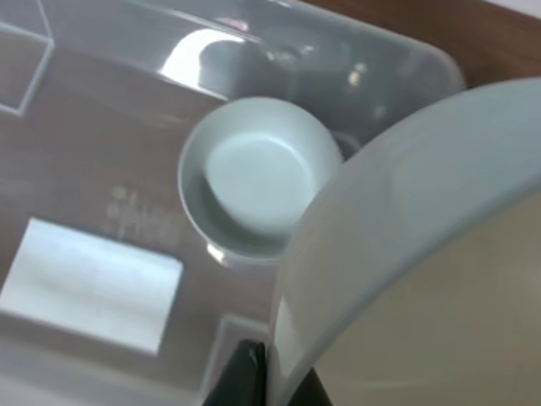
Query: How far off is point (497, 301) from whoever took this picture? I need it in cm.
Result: 15.6 centimetres
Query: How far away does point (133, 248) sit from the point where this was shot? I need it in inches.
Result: 14.7 inches
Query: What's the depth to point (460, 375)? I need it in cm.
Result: 15.6 centimetres
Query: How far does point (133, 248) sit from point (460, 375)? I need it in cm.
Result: 27.6 centimetres
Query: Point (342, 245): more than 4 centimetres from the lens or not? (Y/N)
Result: Y
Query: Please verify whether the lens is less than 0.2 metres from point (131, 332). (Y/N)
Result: N
